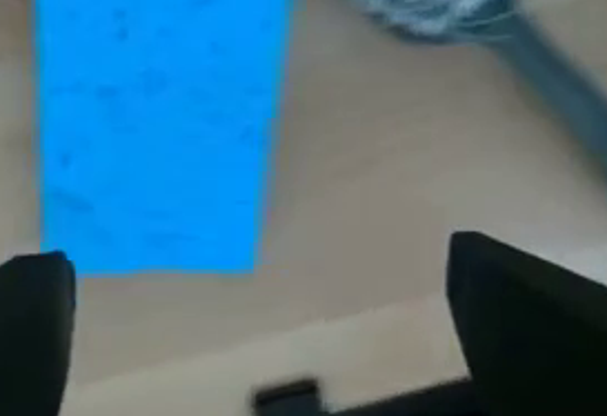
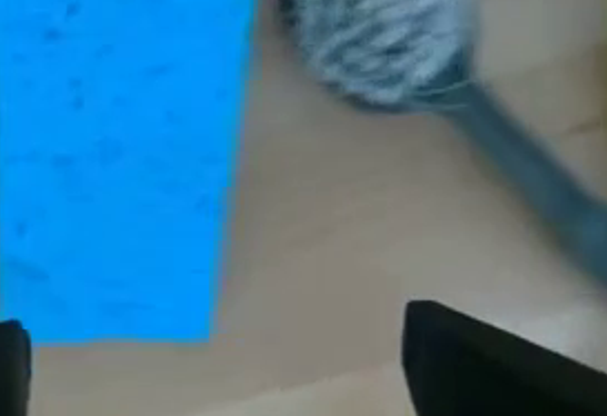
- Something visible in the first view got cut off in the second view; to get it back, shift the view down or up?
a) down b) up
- a
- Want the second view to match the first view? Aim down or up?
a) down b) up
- a
